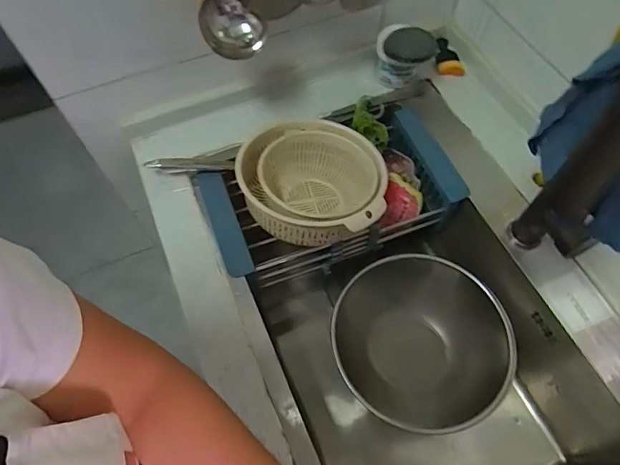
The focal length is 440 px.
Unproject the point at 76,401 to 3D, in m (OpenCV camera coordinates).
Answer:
(-0.140, 0.101, 0.261)

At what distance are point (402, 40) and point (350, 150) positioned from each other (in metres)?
0.18

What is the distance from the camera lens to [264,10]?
0.61m

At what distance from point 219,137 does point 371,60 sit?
30.3cm

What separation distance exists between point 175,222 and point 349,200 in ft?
0.85

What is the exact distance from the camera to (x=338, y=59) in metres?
0.76

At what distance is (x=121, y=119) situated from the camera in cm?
66.7

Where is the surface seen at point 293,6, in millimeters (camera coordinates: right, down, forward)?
(-24, -325, 624)

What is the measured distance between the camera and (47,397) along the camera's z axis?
0.815 feet

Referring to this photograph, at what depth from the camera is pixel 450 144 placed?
2.413 feet

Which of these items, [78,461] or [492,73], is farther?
[492,73]

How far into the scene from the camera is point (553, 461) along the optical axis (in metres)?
0.64

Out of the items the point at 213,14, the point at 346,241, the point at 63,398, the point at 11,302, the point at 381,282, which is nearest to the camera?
the point at 11,302

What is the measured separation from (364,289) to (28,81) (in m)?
1.59

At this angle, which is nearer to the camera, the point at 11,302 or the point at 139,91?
the point at 11,302

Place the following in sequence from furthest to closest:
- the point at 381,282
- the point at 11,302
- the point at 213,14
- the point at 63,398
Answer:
the point at 381,282 > the point at 213,14 > the point at 63,398 > the point at 11,302

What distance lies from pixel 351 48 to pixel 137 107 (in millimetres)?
373

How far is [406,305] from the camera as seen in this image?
28.27 inches

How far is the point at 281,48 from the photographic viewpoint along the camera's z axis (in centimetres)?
70.1

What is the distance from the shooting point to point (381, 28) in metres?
0.75

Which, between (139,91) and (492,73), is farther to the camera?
(492,73)

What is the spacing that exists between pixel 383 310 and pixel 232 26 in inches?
19.02

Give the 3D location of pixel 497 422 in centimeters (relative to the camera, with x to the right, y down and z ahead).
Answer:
(29.5, 30.0, 68.6)
